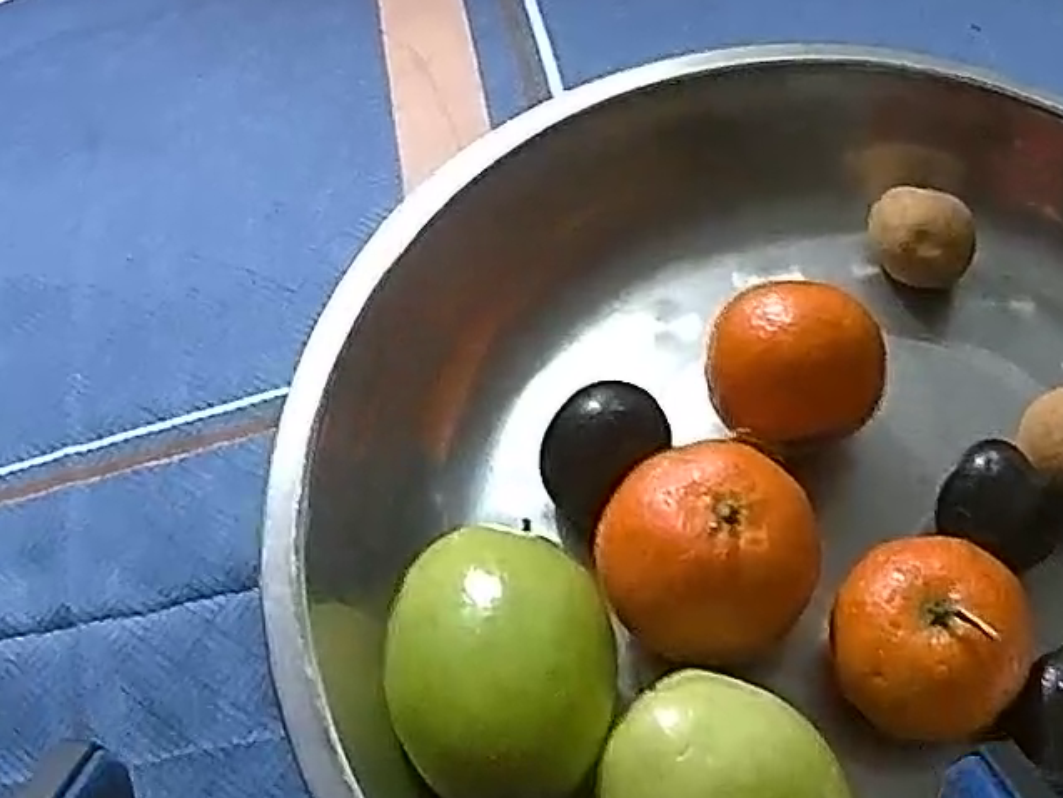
If a strip of tape covers one side edge of the picture far enough to hide the orange at (705, 543) but not the green apple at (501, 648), which edge is it on: left or right?
Answer: right
To crop this photo so the orange at (705, 543) stays in but the green apple is cut off, which side should I trim from, right or left?
Answer: left
